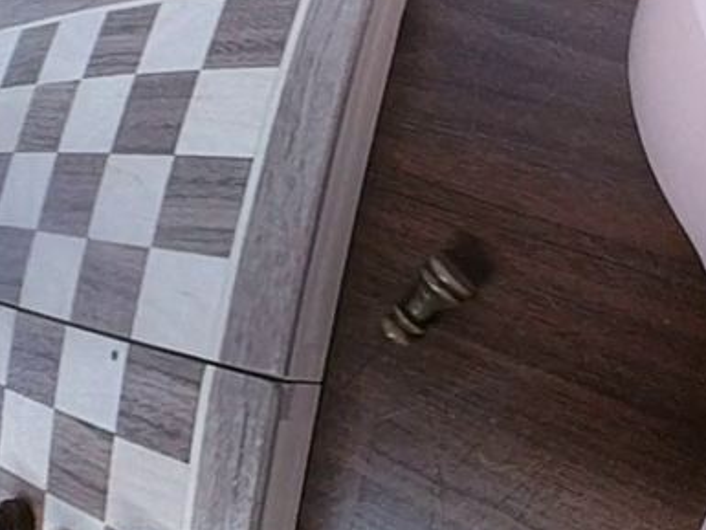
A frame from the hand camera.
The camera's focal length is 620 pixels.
the depth at the spot at pixel <222, 466>?
A) 0.077 metres
B) 0.161 metres
B)

Is the camera more than 0.09 metres away from the spot at pixel <424, 74>?
A) Yes
B) No
A)

How far does the camera sit from the spot at pixel <650, 466>?
A) 0.142 metres
B) 0.084 metres
A)

Find the distance between the spot at pixel <131, 347> and the camera.
A) 0.089 metres
B) 0.182 metres
B)

